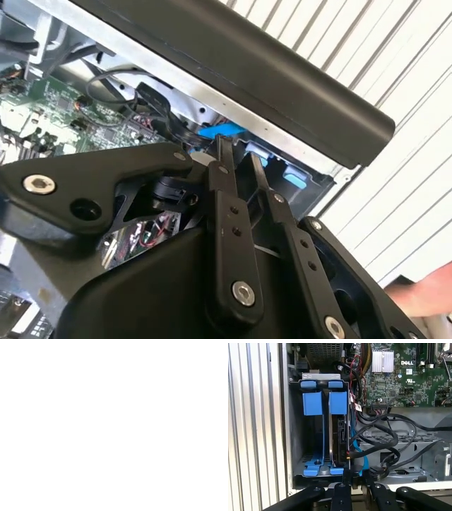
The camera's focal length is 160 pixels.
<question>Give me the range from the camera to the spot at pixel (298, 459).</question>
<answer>Roughly 221 millimetres.</answer>
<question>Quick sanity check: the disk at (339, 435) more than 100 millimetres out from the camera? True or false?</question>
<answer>True.</answer>
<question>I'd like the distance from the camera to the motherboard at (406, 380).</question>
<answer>Roughly 323 millimetres.</answer>
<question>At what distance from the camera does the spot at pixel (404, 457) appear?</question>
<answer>Roughly 251 millimetres.</answer>
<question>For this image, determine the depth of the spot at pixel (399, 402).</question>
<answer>Roughly 326 millimetres.</answer>
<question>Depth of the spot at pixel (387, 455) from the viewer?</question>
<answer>Roughly 249 millimetres.</answer>
